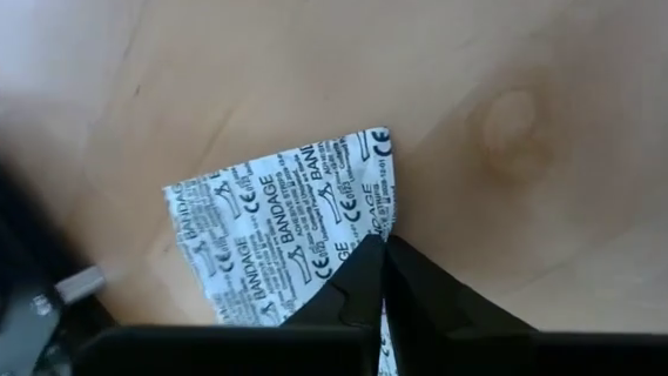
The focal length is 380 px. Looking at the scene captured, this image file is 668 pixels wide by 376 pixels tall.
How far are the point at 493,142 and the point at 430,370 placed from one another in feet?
0.179

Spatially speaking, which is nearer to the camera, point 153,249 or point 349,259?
point 349,259

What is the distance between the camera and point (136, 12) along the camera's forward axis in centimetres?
12.9

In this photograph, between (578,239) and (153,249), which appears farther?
(153,249)

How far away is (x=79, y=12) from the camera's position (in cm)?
14.2

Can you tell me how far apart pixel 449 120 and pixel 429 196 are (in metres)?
0.021

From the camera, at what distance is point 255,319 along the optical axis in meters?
0.142

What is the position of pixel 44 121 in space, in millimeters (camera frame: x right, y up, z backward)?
(-132, 30, -175)

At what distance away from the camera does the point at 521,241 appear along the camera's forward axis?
9.5cm

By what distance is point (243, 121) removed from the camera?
4.83 inches

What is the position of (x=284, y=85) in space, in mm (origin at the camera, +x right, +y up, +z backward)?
(-14, 30, -112)

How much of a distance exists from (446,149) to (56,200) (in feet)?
0.632

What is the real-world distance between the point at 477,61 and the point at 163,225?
0.440 ft

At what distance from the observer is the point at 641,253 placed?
0.084 metres

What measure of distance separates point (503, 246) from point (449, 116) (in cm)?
3.6

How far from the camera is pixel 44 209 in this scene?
0.200 meters

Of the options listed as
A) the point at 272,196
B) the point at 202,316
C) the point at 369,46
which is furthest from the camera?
the point at 202,316

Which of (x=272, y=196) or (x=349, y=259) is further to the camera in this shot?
(x=272, y=196)

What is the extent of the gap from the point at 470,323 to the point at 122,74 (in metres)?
0.144

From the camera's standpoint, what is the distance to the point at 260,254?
133 mm

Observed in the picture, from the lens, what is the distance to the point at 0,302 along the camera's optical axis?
7.76 inches

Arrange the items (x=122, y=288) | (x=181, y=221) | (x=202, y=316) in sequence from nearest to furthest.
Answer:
1. (x=181, y=221)
2. (x=202, y=316)
3. (x=122, y=288)

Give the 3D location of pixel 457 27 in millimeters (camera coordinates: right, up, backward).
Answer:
(28, 37, -86)
